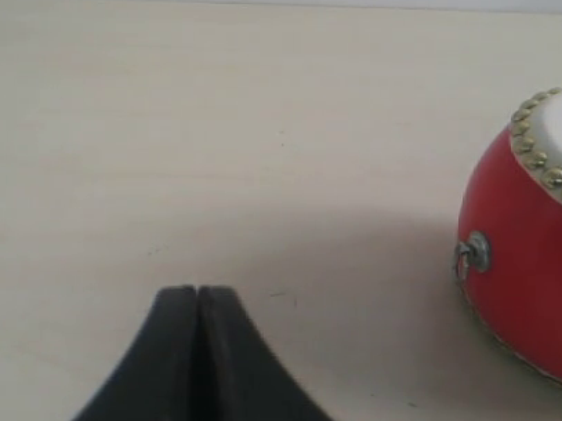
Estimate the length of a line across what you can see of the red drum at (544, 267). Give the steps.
True size ≈ 12.8 cm
Endpoints: (544, 93), (544, 373)
Size in the image = 373 − 93 = 280 px
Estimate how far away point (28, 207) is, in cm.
40.6
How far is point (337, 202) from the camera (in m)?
0.422
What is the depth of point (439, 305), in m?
0.355
